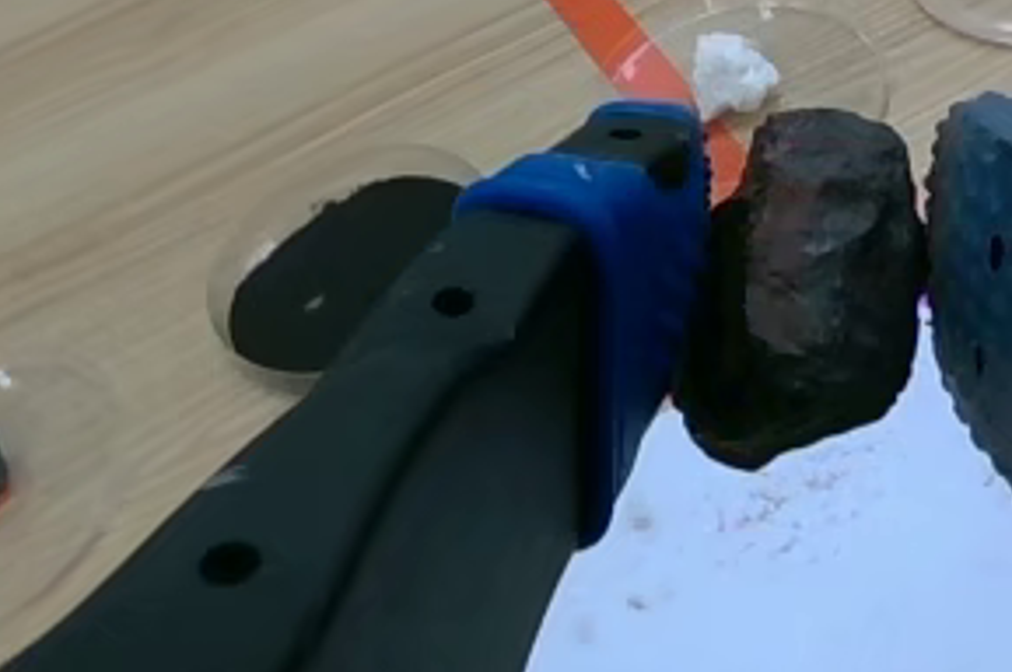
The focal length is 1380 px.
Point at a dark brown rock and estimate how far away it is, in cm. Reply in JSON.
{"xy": [789, 327], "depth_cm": 13.7}
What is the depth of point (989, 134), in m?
0.133
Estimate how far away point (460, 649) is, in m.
0.098
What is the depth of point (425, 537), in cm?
8.8
